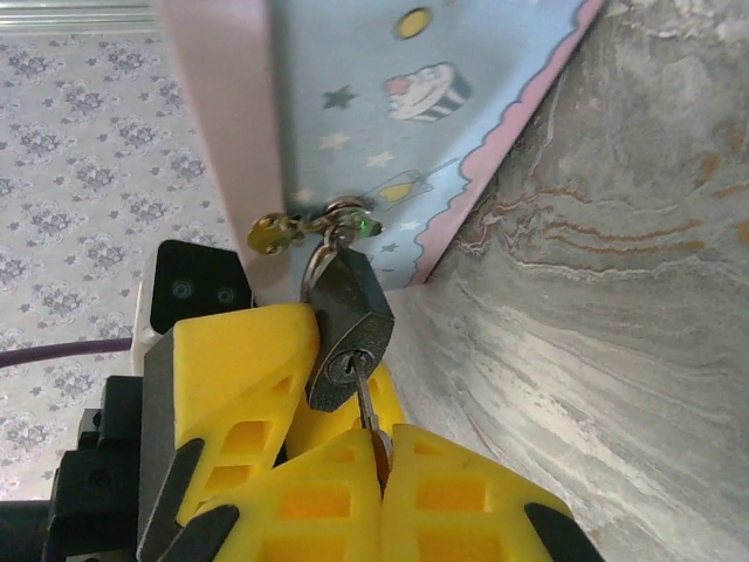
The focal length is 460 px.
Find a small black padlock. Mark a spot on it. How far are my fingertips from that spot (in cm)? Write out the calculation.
Where the fingertips would meet: pixel (381, 454), depth ≈ 9.3 cm
Small black padlock: pixel (346, 299), depth ≈ 10.8 cm
Forward = object depth - fingertip depth = 10.8 - 9.3 = 1.5 cm
Right of the fingertips ≈ -0.8 cm
Down from the fingertips ≈ -3.1 cm
Total distance = √(forward² + right² + down²) = √(1.5² + (-0.8)² + (-3.1)²) = 3.5 cm
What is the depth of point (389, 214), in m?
0.133
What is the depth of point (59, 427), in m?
0.628
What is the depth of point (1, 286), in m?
0.627
